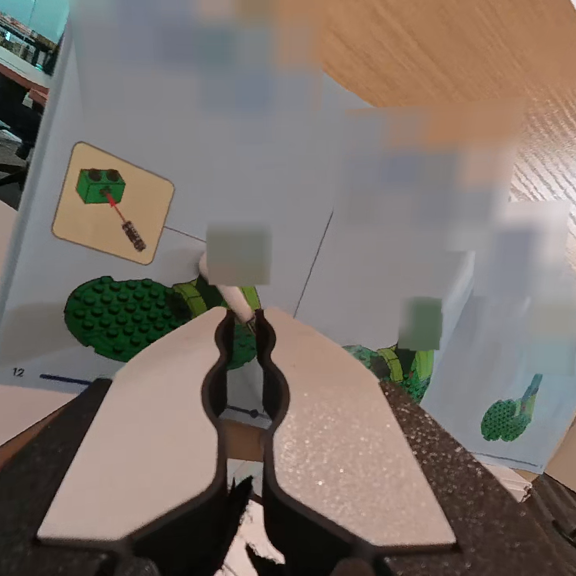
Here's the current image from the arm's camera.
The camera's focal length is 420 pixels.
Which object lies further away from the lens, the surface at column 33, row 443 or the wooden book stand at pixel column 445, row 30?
wooden book stand at pixel column 445, row 30
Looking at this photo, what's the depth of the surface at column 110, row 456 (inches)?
2.7
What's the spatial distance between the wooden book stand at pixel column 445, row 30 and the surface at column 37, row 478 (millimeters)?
198
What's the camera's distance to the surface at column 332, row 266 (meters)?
0.166
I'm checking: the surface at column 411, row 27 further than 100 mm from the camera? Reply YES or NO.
YES
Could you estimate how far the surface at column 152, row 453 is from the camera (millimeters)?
71
